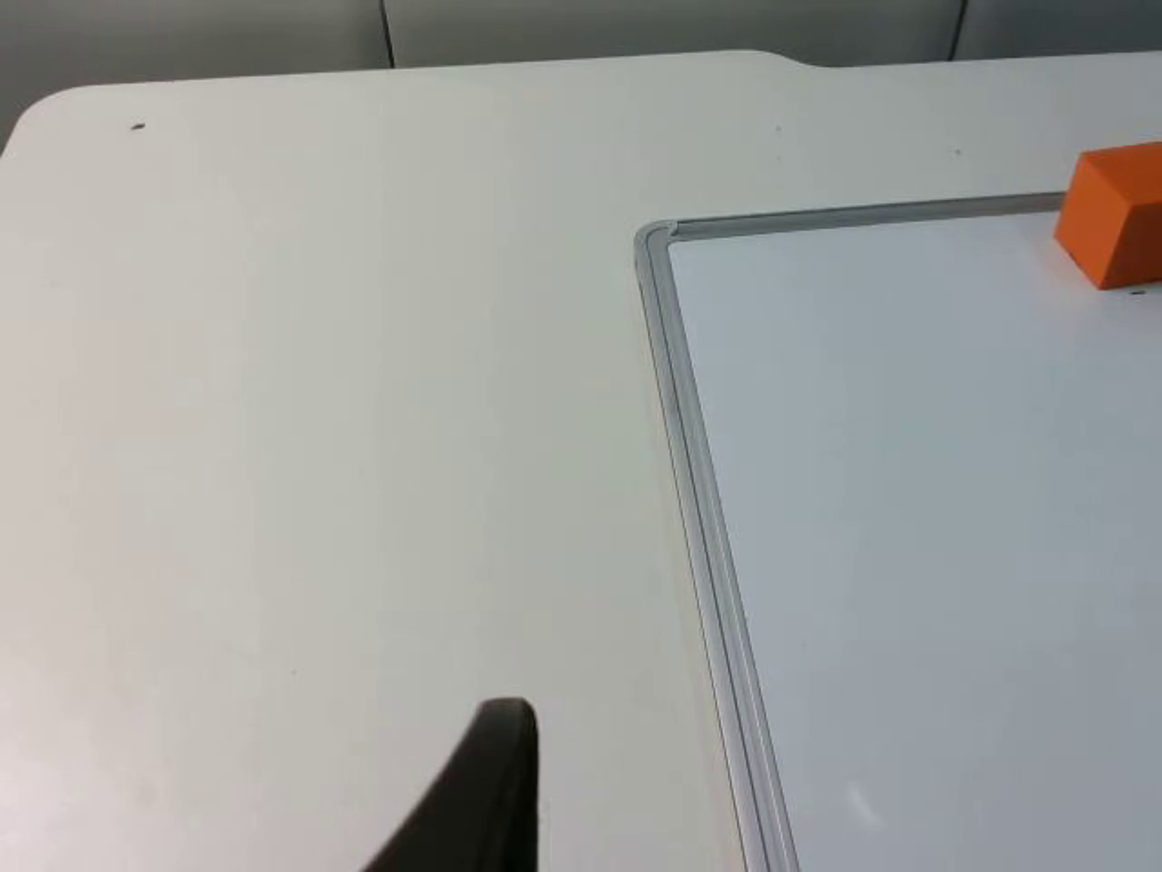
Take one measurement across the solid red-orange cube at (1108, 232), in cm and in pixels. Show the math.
Physical size ≈ 6.7 cm
Edges: (1108, 149), (1108, 287)
Size in pixels = 287 - 149 = 138 px
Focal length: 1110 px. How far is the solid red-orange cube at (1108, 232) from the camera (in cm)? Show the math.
Depth = focal length · physical size / size in pixels = 1110 · 6.7 / 138 = 53.9 cm
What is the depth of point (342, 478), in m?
0.501
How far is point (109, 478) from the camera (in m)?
0.505
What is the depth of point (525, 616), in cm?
45.0
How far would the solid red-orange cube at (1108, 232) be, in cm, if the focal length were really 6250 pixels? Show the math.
Depth = focal length · physical size / size in pixels = 6250 · 6.7 / 138 = 303.4 cm
